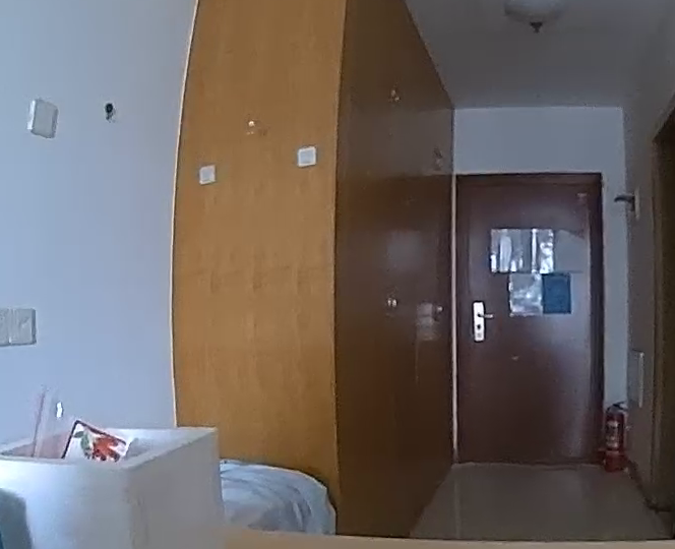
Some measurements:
How far into the scene is the spot at pixel [484, 414], counting from the camera?
(1) 110 centimeters
(2) 415 centimeters
(3) 213 centimeters
(4) 806 centimeters
2
From where the camera is, is the spot at pixel [51, 367] the more distant one compared to the spot at pixel [266, 204]?
(1) No
(2) Yes
1
How far off is the spot at pixel [617, 210] from the spot at pixel [591, 467]?
(1) 285 centimeters
(2) 178 centimeters
2
How far is the spot at pixel [266, 204] to the spot at pixel [590, 517]?
(1) 358 centimeters
(2) 218 centimeters
2
Tell me the distance from the viewpoint to the spot at pixel [591, 467].
(1) 173 centimeters
(2) 376 centimeters
(3) 80 centimeters
2
Which object has the greater depth, the spot at pixel [595, 311] or the spot at pixel [590, 517]?
(1) the spot at pixel [595, 311]
(2) the spot at pixel [590, 517]
1
590 centimeters — is the spot at pixel [617, 210] closer than that to the camera?
(1) Yes
(2) No
1
